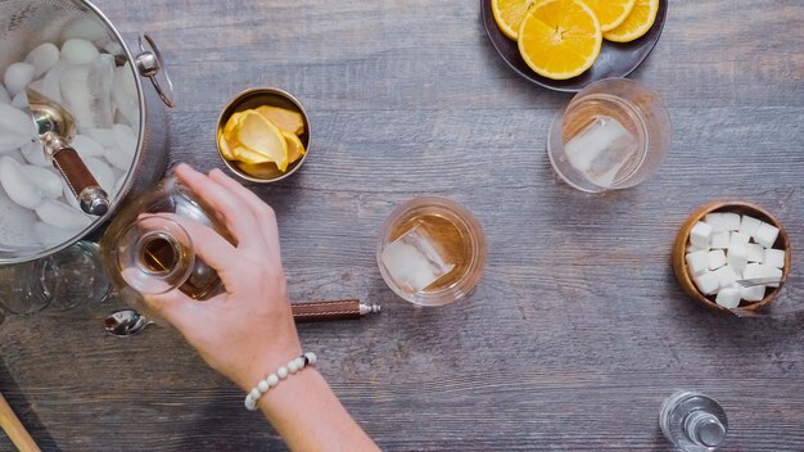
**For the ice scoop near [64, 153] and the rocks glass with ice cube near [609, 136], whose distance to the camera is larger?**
The rocks glass with ice cube is farther.

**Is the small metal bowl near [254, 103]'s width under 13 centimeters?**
Yes.

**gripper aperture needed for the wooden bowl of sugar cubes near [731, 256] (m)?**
Probably around 0.091 meters.

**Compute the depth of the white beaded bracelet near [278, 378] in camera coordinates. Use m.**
I'd say 0.809 meters.

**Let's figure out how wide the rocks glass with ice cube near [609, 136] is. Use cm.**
It measures about 8.6 centimeters.

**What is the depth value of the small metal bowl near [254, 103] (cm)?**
The small metal bowl near [254, 103] sits about 89.9 centimeters away.

